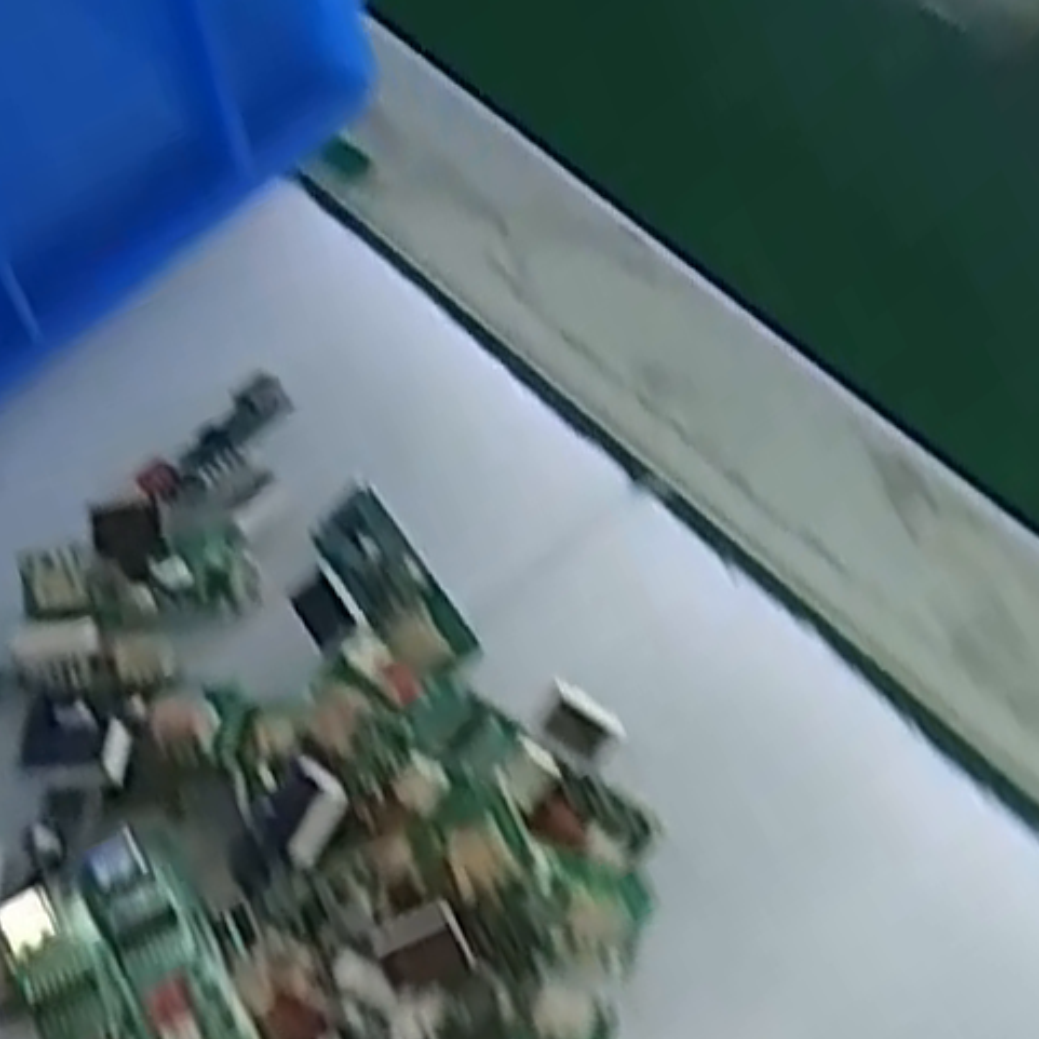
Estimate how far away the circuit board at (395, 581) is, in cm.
26.2
